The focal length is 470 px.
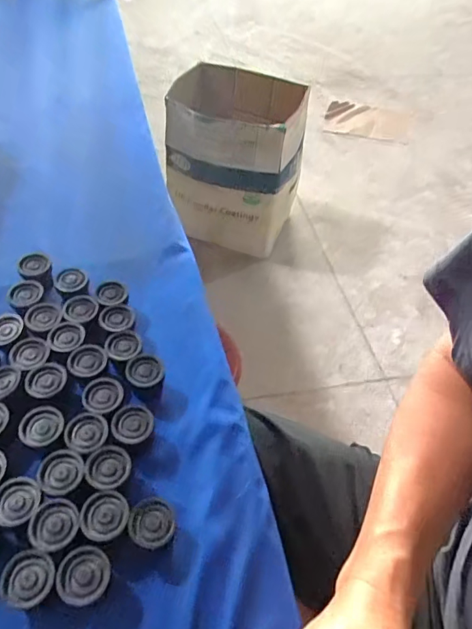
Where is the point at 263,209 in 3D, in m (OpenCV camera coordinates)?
(0.082, -0.313, 1.382)

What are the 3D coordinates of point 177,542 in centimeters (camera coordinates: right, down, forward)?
(-4.6, 17.8, 36.6)

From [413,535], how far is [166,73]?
1997mm

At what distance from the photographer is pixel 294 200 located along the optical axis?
5.153 ft

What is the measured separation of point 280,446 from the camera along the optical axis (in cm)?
52.2

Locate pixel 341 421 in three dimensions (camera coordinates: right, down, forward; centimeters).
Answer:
(26.6, 26.9, 118.1)

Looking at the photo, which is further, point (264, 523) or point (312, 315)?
point (312, 315)

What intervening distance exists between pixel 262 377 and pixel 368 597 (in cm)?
97.2

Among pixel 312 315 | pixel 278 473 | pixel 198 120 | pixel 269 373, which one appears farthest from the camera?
pixel 312 315

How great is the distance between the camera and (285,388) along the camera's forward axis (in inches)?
49.19

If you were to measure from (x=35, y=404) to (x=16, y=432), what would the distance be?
0.027 metres

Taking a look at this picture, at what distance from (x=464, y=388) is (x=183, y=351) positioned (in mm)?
263

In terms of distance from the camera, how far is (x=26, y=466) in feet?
1.213

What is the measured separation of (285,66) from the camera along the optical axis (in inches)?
97.45

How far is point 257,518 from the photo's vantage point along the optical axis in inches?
15.21

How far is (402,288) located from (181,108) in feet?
2.883

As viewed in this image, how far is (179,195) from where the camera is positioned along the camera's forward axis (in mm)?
1399

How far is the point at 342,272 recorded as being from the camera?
1.521 m

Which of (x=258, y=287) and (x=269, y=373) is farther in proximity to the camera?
(x=258, y=287)

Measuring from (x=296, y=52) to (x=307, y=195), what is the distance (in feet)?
3.129

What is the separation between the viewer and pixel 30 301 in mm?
470

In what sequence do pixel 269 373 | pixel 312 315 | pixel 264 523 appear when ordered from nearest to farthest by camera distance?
pixel 264 523 < pixel 269 373 < pixel 312 315
